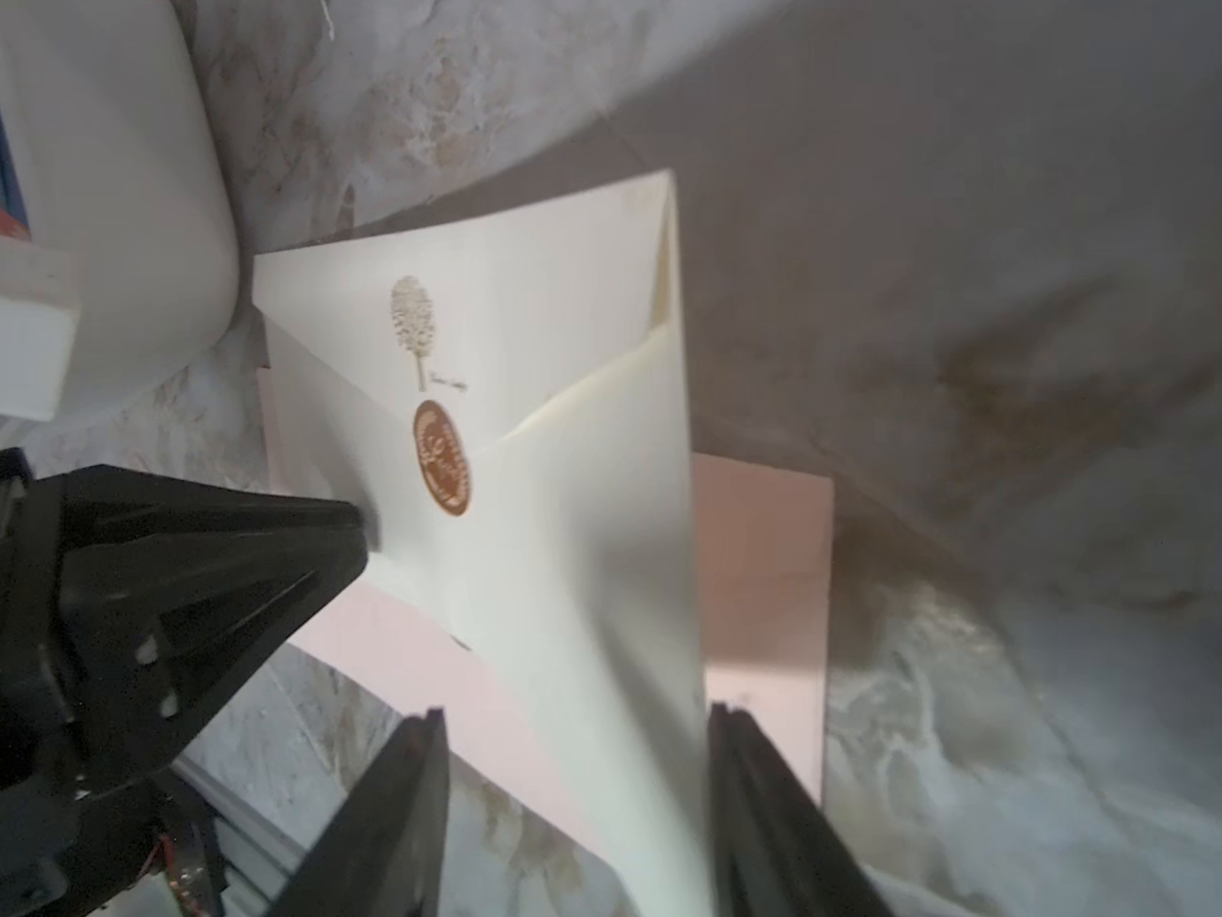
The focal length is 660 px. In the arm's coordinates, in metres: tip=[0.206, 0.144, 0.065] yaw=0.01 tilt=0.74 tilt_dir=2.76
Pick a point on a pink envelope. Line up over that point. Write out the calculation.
Pink envelope: pixel (762, 512)
Spot straight below the gripper: (744, 598)
Error right in the picture ≈ 0.002 m
Error up in the picture ≈ 0.019 m
Picture right, in the arm's axes = (cos(yaw), sin(yaw)) = (cos(0.01), sin(0.01)) = (1.000, 0.010)
Picture up, in the arm's axes = (-sin(yaw), cos(yaw)) = (-0.010, 1.000)
Move = error right · picture right + error up · picture up = 0.002 · (1.000, 0.010) + 0.019 · (-0.010, 1.000) = (0.002, 0.019) m
New position = tip + move = (0.206, 0.144) + (0.002, 0.019) = (0.208, 0.163) m
Distance to move = √(0.002² + 0.019²) = 0.019 m
Lined up to begin with (within 0.02 m)? 0.019 < 0.02, so yes
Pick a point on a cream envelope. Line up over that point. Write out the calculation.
Cream envelope: pixel (476, 349)
Spot straight below the gripper: (744, 598)
Error right in the picture ≈ -0.073 m
Error up in the picture ≈ 0.041 m
Picture right, in the arm's axes = (cos(yaw), sin(yaw)) = (cos(0.01), sin(0.01)) = (1.000, 0.010)
Picture up, in the arm's axes = (-sin(yaw), cos(yaw)) = (-0.010, 1.000)
Move = error right · picture right + error up · picture up = -0.073 · (1.000, 0.010) + 0.041 · (-0.010, 1.000) = (-0.073, 0.040) m
New position = tip + move = (0.206, 0.144) + (-0.073, 0.040) = (0.133, 0.184) m
Distance to move = √((-0.073)² + 0.040²) = 0.083 m
Lined up to begin with (within 0.02 m)? 0.083 ≥ 0.02, so no
